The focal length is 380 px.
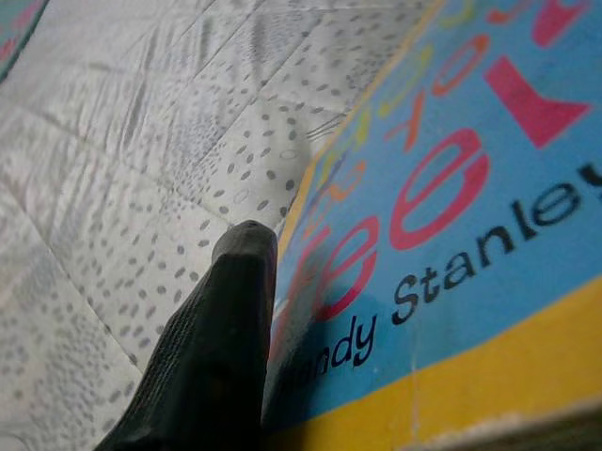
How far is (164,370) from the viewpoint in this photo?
6.0 centimetres

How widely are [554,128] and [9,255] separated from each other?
45.9cm

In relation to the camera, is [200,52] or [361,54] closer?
[361,54]

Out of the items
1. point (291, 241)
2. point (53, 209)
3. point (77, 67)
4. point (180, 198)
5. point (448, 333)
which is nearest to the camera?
point (448, 333)

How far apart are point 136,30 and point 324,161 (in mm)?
482

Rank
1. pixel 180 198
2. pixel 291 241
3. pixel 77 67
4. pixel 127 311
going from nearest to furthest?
pixel 291 241 → pixel 127 311 → pixel 180 198 → pixel 77 67

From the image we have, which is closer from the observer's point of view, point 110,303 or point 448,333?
point 448,333

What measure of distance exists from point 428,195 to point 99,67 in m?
0.591

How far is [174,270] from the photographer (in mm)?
249

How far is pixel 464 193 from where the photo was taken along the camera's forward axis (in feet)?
0.239

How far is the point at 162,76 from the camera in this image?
1.361 ft

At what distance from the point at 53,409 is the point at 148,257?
0.108 metres

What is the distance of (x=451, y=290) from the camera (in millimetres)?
62

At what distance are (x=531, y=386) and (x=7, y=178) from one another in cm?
60.9

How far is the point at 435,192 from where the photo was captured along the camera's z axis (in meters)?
0.082

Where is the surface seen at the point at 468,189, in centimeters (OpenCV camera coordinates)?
(3.2, -0.6, 7.2)

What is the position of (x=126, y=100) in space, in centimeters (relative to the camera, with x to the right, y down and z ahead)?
(-19.8, -13.7, 42.8)

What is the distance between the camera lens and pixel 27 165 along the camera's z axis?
0.476 metres

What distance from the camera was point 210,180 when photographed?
27.8 cm

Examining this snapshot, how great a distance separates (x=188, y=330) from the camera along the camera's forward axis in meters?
0.063

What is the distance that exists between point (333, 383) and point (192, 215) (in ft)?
0.710

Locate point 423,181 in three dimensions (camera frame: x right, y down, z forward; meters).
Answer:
(0.029, -0.009, 0.089)

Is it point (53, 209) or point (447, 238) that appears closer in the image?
point (447, 238)
